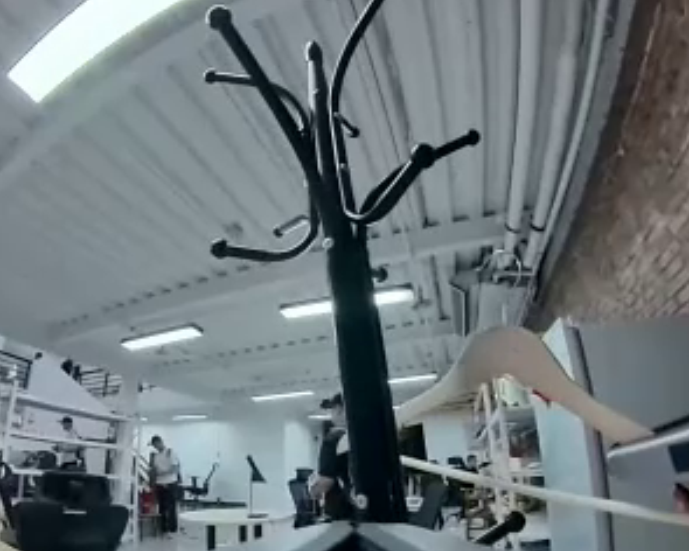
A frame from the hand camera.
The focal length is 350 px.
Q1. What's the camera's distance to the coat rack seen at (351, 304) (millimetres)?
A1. Approximately 328 millimetres.

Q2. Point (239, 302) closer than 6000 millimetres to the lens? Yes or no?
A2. Yes.

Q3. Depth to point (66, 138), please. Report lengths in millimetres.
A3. Approximately 1804 millimetres.

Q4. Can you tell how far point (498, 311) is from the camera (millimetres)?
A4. Approximately 3381 millimetres.

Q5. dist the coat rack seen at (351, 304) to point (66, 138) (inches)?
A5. Approximately 93.6 inches.

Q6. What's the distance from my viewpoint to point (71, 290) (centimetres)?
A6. Approximately 314.7 centimetres.

